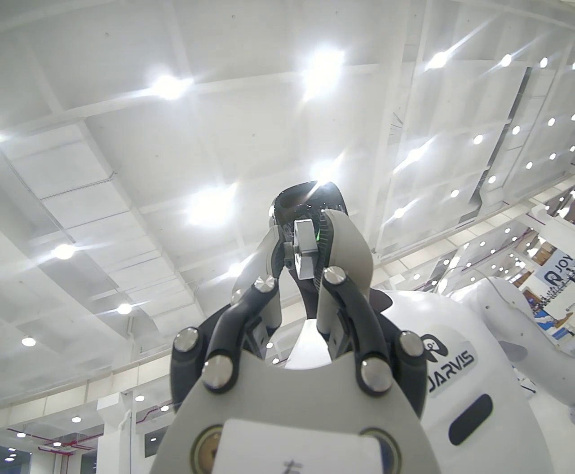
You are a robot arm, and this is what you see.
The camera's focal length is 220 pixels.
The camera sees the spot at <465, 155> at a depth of 13.1 feet.
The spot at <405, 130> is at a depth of 10.8 feet.
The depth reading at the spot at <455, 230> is 17.0 feet.
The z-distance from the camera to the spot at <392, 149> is 11.4 feet.
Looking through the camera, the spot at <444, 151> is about 12.5 feet away.
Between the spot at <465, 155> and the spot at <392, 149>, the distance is 5.6 feet.
